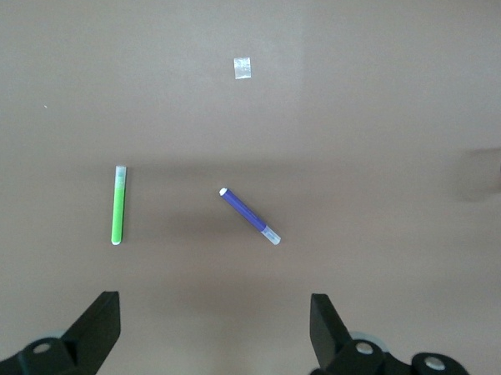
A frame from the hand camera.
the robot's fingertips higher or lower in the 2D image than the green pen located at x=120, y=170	lower
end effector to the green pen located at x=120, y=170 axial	35.2 centimetres
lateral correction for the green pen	left
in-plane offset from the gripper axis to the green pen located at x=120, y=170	17.5 centimetres to the left, 4.5 centimetres up
